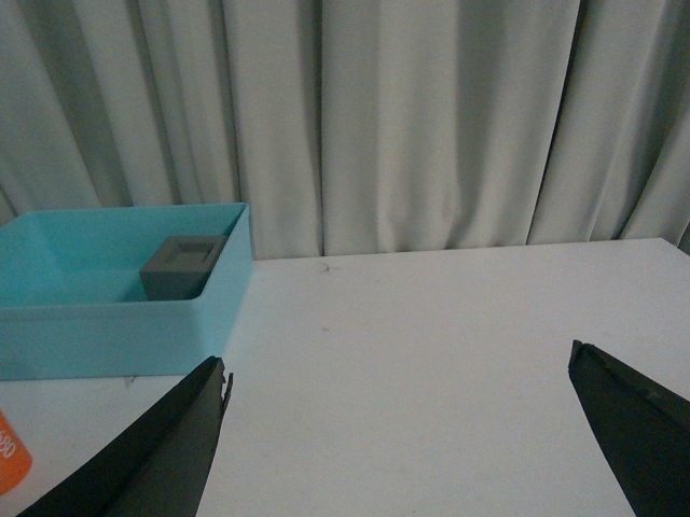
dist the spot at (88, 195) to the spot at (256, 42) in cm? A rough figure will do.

32

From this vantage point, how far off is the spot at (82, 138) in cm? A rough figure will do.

56

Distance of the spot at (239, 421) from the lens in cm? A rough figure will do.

40

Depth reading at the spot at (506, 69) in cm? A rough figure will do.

51

